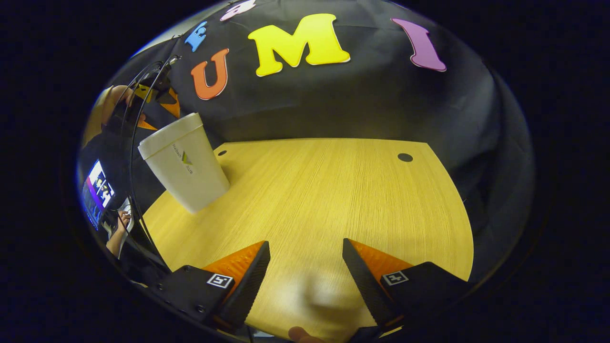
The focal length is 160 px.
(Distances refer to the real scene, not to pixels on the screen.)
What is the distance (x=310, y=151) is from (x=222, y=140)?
0.595 metres

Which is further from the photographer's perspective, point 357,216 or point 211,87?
point 211,87

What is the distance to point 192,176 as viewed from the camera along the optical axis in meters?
0.330

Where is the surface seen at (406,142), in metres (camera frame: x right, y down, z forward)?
(0.395, -0.148, 0.489)

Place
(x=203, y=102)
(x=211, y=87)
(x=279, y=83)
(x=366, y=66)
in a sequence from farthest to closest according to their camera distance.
(x=203, y=102) → (x=211, y=87) → (x=279, y=83) → (x=366, y=66)

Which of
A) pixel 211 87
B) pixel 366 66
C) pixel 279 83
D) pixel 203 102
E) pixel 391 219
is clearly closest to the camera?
pixel 391 219

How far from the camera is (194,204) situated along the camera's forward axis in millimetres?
358

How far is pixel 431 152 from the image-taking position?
410mm

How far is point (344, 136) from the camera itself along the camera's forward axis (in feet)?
1.885

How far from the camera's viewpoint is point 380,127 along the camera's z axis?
49.1 cm

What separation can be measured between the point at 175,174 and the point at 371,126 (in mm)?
657

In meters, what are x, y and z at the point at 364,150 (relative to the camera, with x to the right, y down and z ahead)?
(0.204, -0.101, 0.494)

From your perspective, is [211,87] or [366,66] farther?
[211,87]

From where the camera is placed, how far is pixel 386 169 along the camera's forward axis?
0.391 metres

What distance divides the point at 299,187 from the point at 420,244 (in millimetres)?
326

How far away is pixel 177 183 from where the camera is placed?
0.979 feet

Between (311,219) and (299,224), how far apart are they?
0.028 m

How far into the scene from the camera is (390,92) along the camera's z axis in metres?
0.367

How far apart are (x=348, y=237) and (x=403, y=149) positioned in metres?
0.414

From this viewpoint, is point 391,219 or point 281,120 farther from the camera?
point 281,120

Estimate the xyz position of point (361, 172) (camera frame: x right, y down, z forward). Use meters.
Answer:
(0.157, -0.012, 0.402)

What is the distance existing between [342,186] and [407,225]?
0.628 feet

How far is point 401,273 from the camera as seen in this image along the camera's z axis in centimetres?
6.4
